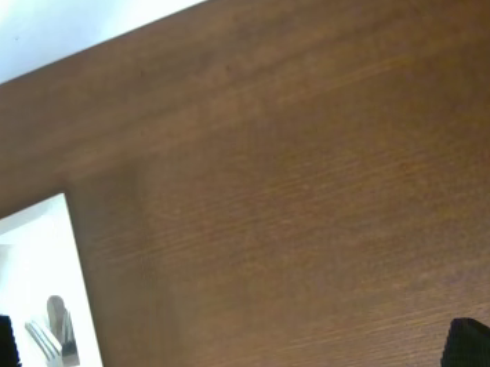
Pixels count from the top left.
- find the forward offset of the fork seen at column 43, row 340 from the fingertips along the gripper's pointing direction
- Close to 23.6 cm.
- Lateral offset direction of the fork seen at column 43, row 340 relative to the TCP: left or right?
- Left, no doubt.
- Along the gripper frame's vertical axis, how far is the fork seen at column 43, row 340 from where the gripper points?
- Move 23.6 cm down.
